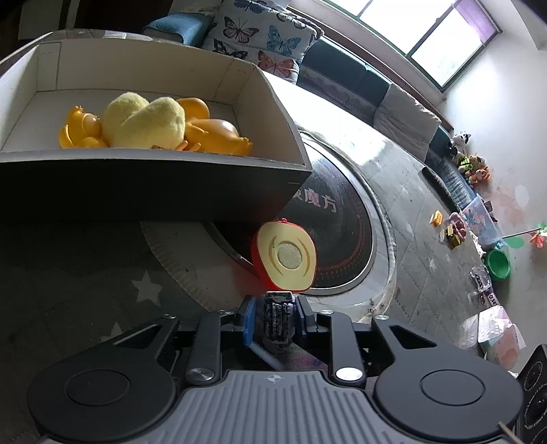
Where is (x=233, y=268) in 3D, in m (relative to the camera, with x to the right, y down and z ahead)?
(-0.033, 0.021, 0.193)

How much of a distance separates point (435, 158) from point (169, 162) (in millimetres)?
2520

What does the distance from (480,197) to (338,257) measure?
2.10m

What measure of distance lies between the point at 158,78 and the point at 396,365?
32.9cm

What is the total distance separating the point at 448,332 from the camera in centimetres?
28.8

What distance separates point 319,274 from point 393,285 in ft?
0.36

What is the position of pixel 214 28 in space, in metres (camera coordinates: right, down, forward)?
(-0.351, -1.209, 1.043)

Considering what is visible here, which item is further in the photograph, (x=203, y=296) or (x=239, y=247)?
(x=239, y=247)

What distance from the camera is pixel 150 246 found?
0.546ft

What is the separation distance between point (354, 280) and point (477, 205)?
2.01 m

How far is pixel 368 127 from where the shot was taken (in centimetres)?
54.5

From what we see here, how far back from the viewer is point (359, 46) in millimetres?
1571

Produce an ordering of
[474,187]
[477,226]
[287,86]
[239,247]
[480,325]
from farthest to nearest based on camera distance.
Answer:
[474,187]
[477,226]
[287,86]
[480,325]
[239,247]

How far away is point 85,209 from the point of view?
13.3 cm

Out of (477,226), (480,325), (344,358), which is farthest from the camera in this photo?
(477,226)

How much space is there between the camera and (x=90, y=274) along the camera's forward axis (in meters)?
0.13

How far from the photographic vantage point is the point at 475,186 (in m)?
1.76

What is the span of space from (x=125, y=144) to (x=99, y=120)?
48 millimetres

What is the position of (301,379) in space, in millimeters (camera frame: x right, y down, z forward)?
(7, 37, 60)

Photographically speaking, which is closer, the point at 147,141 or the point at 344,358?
the point at 344,358

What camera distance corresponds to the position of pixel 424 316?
27.7 centimetres

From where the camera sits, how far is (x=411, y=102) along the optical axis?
1569 mm
